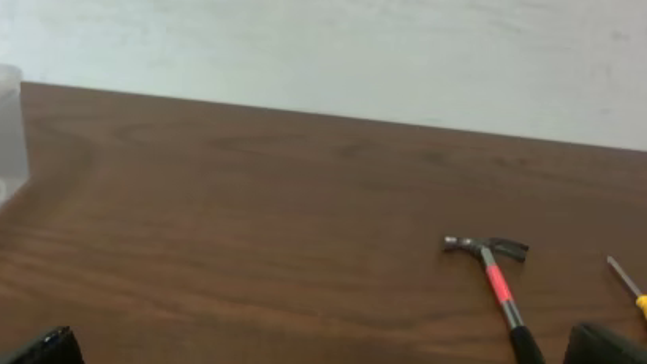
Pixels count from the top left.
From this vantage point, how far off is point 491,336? 33.6 cm
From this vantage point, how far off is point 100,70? 61.0 cm
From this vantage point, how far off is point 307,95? 61.1 cm
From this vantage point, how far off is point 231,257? 38.1 cm
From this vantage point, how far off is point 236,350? 30.8 cm
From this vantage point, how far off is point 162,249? 38.1 cm
